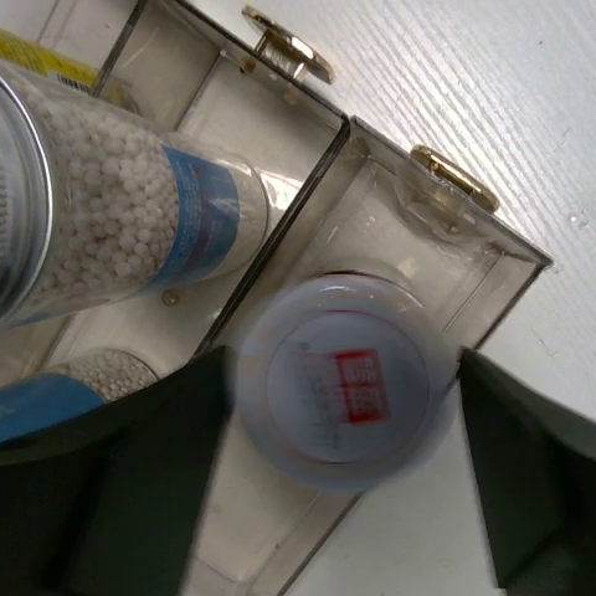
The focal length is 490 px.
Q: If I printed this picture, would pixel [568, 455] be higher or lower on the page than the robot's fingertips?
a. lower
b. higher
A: a. lower
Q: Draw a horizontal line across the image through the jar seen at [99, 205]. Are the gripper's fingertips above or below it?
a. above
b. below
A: b. below
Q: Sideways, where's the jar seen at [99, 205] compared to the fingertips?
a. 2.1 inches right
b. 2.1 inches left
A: b. 2.1 inches left
